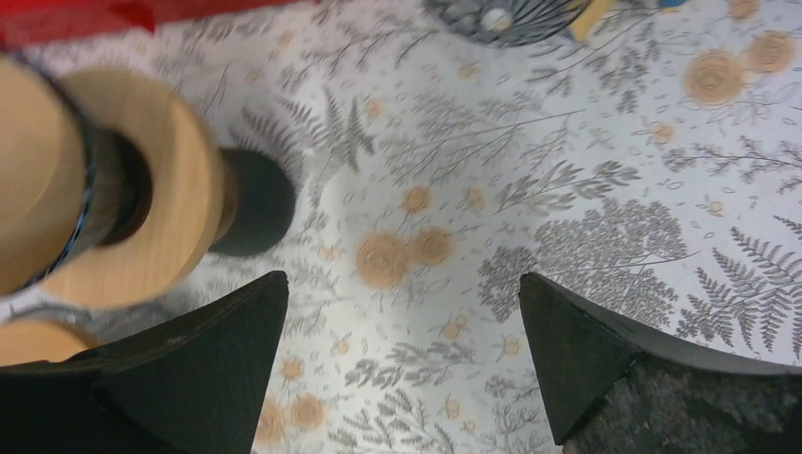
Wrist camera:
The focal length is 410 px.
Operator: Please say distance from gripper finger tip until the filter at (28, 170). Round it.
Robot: Straight-line range from the fingertips to the filter at (28, 170): 13 centimetres.
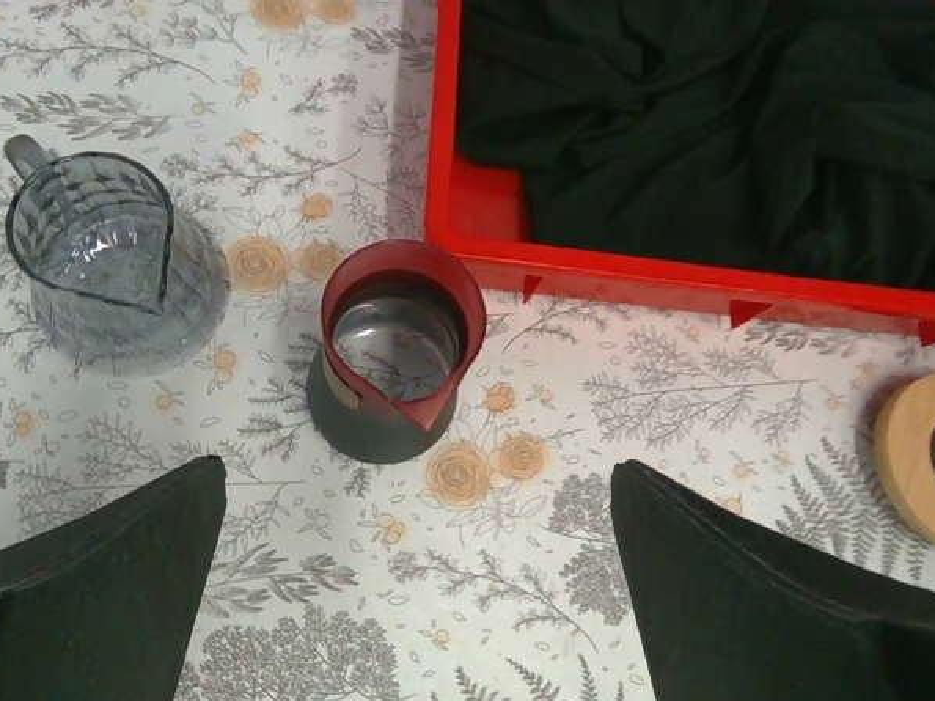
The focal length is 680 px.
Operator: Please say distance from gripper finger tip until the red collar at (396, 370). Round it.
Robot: Straight-line range from the fingertips to the red collar at (396, 370): 27 centimetres.
